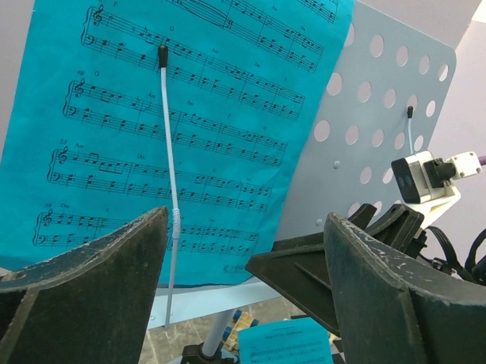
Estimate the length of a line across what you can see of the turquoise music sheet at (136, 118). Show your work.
Real size ≈ 20.1 cm
Opposite edges: (16, 93), (300, 153)
Size in pixels = √((300 − 16)² + (153 − 93)²) = 290 px
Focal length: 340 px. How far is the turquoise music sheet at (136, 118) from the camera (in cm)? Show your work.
Depth = focal length × real size ÷ size in pixels = 340 × 20.1 ÷ 290 = 23.6 cm
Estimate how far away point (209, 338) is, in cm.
44.0
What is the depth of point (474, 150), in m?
0.857
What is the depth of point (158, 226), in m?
0.134
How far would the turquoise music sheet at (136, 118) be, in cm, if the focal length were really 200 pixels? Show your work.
Depth = focal length × real size ÷ size in pixels = 200 × 20.1 ÷ 290 = 13.9 cm
